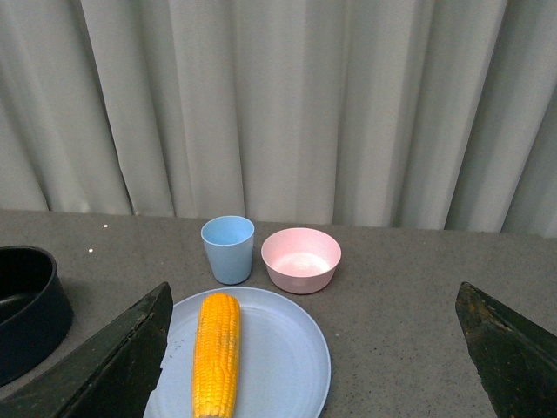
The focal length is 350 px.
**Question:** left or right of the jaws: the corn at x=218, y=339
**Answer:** Going by the photo, left.

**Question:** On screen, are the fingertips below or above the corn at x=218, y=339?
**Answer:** The fingertips appear above the corn at x=218, y=339 in the picture.

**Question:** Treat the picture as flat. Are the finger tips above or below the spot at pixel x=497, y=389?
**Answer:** The finger tips appear above the spot at pixel x=497, y=389 in the picture.

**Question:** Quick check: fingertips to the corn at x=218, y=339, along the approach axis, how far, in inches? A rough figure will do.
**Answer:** About 7 inches along the axis.

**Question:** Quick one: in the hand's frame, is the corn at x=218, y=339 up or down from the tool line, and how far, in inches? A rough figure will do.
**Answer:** The gripper should go 9 inches down.

